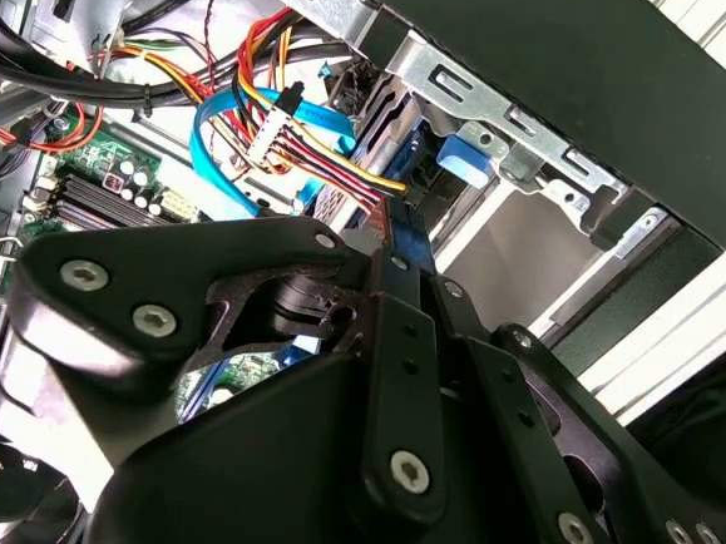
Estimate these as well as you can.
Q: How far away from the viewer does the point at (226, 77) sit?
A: 23.2 centimetres.
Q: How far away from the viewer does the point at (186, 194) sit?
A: 30.8 centimetres.
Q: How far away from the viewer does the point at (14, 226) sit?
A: 33.0 centimetres.
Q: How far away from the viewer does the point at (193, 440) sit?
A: 6.3 centimetres.
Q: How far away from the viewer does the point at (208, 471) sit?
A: 6.1 centimetres.
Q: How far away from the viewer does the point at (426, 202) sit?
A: 16.7 centimetres.
